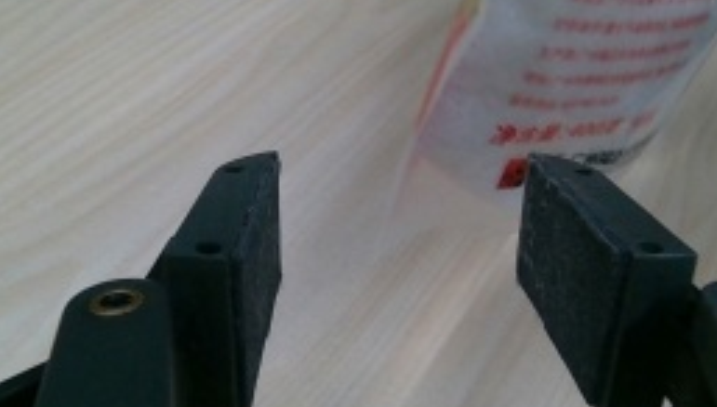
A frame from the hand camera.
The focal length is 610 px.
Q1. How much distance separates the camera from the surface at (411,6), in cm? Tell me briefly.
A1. That's 32.8cm.

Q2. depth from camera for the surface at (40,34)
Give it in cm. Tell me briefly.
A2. 27.8cm.

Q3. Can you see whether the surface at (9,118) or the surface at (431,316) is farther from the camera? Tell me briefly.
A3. The farther one is the surface at (9,118).

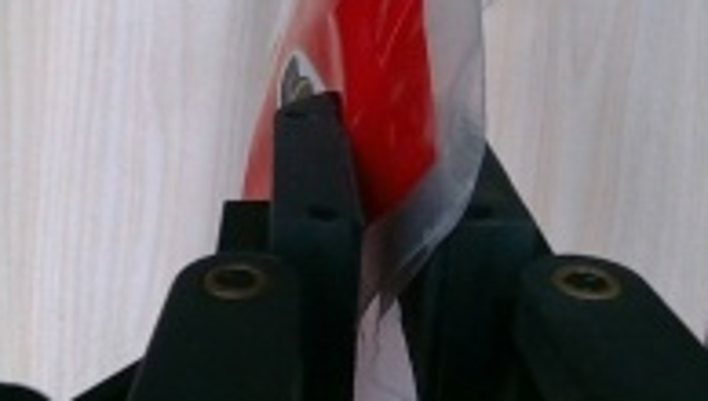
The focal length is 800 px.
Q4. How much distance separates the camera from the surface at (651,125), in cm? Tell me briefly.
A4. That's 35.7cm.

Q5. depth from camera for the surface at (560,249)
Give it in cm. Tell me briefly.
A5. 36.4cm.

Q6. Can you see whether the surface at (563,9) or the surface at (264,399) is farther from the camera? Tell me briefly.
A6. The farther one is the surface at (563,9).

